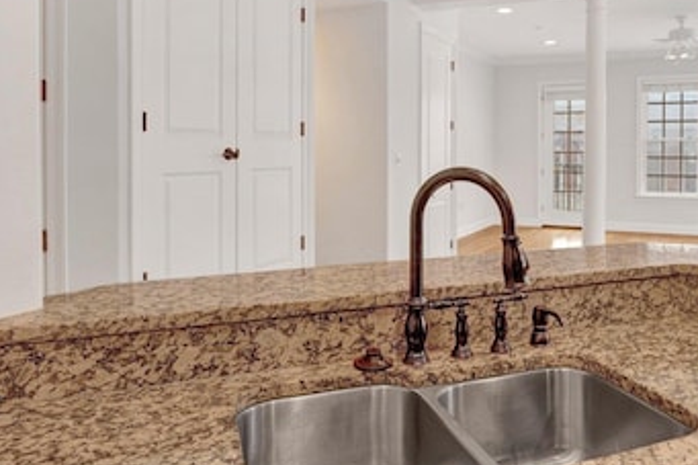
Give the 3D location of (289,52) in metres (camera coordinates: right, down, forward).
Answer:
(-0.33, -1.05, 3.67)

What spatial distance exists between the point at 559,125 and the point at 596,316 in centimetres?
854

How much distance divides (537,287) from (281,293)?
2.01 ft

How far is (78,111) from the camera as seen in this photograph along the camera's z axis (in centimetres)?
273

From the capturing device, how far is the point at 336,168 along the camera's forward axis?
4904 millimetres

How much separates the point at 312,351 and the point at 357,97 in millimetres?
3625

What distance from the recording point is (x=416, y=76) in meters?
5.04

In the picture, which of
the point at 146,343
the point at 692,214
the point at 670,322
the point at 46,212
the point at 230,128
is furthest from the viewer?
the point at 692,214

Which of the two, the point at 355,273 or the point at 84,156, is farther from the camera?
the point at 84,156

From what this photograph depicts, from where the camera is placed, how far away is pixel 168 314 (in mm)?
1291

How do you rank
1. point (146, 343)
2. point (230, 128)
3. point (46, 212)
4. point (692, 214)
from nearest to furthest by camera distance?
1. point (146, 343)
2. point (46, 212)
3. point (230, 128)
4. point (692, 214)

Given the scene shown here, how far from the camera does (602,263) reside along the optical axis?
5.53 ft

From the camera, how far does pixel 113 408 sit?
3.79 feet

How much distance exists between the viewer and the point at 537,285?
5.00ft

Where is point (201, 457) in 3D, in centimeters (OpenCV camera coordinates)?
(-20, 31, 95)

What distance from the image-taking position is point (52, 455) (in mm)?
981

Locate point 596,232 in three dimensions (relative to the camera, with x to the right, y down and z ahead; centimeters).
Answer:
(193, 0, 471)

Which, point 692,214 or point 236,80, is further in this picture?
point 692,214

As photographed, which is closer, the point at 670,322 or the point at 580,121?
the point at 670,322

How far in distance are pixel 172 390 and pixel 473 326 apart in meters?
0.65

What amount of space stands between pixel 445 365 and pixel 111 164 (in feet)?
6.49

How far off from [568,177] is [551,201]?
0.46 m

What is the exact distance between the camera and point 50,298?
1.44 m
